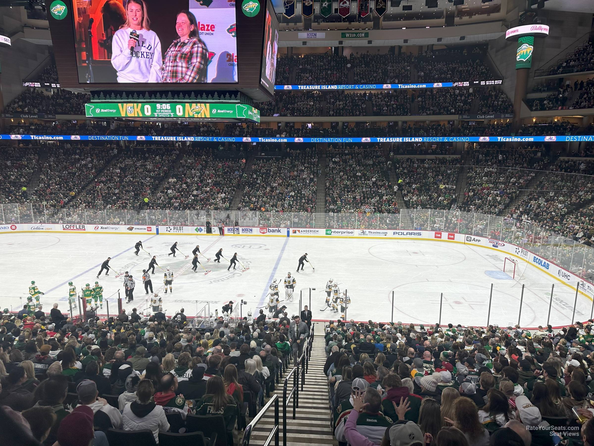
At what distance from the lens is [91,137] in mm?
39719

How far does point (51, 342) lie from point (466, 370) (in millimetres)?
7584

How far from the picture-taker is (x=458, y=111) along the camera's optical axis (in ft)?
128

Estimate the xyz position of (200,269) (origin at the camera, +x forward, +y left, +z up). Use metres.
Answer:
(22.48, 5.48, -2.62)

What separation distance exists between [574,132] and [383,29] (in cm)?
1983

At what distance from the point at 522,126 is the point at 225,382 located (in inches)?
1494

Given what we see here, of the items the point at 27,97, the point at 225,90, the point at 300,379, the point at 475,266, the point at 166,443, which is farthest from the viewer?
the point at 27,97

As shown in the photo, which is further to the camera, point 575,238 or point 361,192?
point 361,192

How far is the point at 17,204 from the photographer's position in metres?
32.0

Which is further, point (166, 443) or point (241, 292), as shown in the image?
point (241, 292)

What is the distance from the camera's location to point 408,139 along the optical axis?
37.4 meters

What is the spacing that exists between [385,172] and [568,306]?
76.7 feet

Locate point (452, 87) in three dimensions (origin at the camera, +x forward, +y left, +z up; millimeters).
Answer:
(41250, -16218, 14154)

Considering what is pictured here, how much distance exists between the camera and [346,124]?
43906 mm

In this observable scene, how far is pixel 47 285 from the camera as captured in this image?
19141mm

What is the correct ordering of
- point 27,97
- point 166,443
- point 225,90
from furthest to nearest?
1. point 27,97
2. point 225,90
3. point 166,443

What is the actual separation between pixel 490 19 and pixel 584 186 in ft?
67.2

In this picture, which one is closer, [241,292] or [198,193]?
[241,292]

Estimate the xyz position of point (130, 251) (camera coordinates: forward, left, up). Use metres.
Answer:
(26.16, 11.02, -1.91)

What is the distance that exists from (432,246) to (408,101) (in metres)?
19.5

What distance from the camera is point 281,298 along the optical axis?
1798 centimetres

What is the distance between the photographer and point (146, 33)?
14516 mm

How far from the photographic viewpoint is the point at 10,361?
20.9 ft
